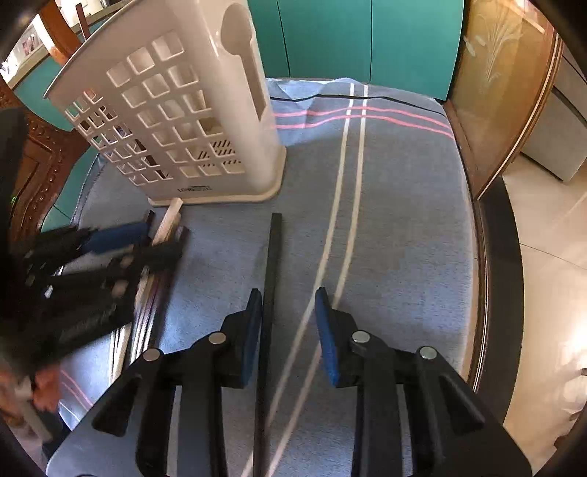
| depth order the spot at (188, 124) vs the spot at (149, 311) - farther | The spot at (149, 311). |
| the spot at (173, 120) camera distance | 3.9in. |
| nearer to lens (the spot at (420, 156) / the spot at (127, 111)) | The spot at (127, 111). |
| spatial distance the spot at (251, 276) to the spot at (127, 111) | 5.0in. |
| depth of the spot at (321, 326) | 3.8in. |
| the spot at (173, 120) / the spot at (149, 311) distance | 5.2in. |
